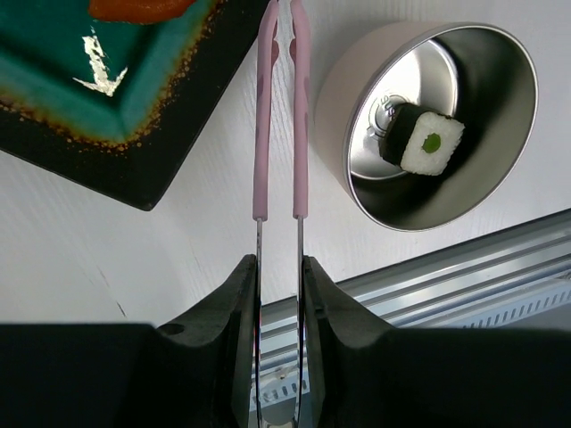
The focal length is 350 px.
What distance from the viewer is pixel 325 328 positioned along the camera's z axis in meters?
0.072

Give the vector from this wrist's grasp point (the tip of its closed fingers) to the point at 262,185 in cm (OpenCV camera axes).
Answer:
(-0.8, -3.2, -0.9)

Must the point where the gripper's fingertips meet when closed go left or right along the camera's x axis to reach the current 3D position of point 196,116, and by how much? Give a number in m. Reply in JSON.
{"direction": "left", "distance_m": 0.047}

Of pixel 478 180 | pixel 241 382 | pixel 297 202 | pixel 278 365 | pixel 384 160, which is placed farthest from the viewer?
pixel 278 365

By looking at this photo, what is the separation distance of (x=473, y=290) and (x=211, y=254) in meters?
0.286

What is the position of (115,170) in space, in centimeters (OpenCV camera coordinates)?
(-9.6, -2.6, 19.4)

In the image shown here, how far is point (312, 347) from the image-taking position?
0.084 meters

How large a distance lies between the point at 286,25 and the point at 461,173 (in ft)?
0.488

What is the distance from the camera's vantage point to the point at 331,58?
213 mm

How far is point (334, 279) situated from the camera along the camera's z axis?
314mm

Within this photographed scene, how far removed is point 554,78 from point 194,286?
320mm

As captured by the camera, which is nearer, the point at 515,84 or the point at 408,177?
the point at 515,84

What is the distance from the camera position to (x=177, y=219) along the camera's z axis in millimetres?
245

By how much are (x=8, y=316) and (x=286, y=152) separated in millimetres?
236

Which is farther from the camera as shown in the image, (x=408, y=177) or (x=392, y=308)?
(x=392, y=308)

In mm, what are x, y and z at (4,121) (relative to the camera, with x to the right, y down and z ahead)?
(-138, -47, 169)

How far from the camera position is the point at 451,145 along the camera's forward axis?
233 mm

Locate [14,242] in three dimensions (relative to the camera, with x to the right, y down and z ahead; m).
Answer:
(-0.178, 0.017, 0.225)

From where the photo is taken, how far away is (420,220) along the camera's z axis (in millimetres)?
223

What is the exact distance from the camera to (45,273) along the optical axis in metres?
0.241

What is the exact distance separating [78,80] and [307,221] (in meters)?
0.173

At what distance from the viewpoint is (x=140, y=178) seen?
0.199 m

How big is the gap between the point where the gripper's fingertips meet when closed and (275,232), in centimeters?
12.2

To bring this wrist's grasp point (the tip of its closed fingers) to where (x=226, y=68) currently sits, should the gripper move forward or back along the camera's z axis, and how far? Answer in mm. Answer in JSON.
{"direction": "forward", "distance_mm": 30}

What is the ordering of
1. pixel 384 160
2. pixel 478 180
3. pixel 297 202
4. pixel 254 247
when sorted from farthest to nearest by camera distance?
1. pixel 254 247
2. pixel 384 160
3. pixel 478 180
4. pixel 297 202

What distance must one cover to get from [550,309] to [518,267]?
0.393ft
